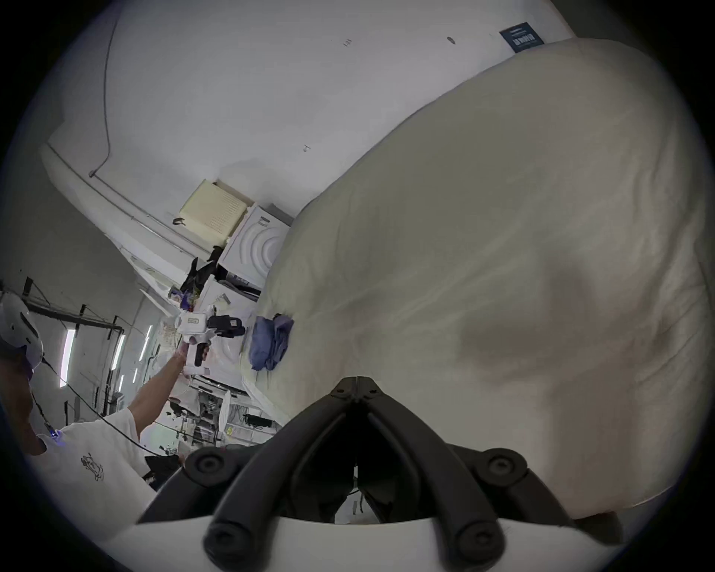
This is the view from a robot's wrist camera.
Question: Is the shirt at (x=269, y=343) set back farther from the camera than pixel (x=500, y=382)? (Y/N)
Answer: Y

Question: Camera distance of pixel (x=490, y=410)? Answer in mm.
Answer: 138 mm

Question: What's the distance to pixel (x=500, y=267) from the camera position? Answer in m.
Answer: 0.192 m

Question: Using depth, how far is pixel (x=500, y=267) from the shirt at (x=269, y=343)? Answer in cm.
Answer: 55.9 cm

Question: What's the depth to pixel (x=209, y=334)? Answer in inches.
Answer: 21.5 in

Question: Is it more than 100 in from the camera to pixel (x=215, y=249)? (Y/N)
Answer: N

